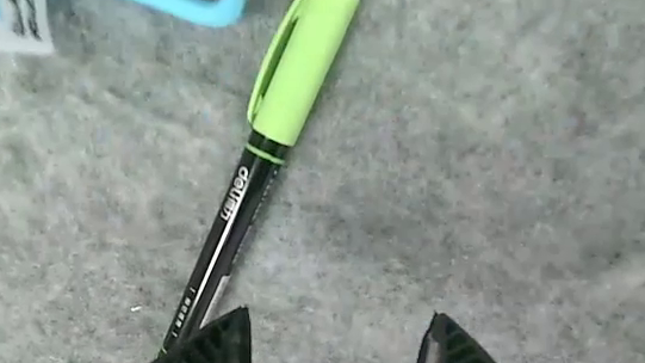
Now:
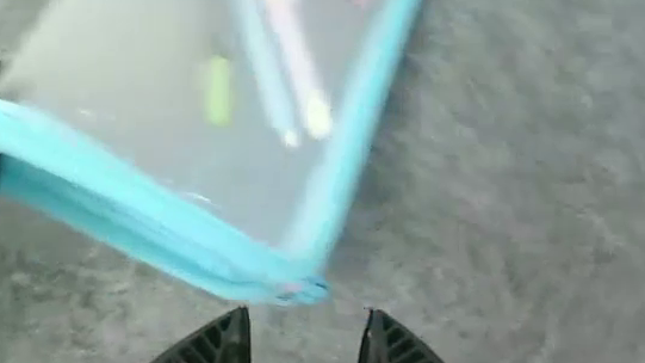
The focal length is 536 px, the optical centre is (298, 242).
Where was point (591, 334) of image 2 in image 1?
out of view
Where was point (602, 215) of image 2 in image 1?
out of view
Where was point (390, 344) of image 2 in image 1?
on the gripper
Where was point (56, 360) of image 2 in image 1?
out of view
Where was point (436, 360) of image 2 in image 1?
on the gripper
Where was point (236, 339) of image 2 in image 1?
on the gripper
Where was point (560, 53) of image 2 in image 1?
out of view
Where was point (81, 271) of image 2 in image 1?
out of view
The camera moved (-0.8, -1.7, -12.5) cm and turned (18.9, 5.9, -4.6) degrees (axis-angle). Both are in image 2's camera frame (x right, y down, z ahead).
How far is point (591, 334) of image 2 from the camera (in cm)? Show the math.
Same point in image 1: out of view, so can't triangulate
Depth by eye ≈ 28.8 cm
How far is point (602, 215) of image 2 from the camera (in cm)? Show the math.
Same point in image 1: out of view, so can't triangulate
Depth by eye ≈ 28.8 cm
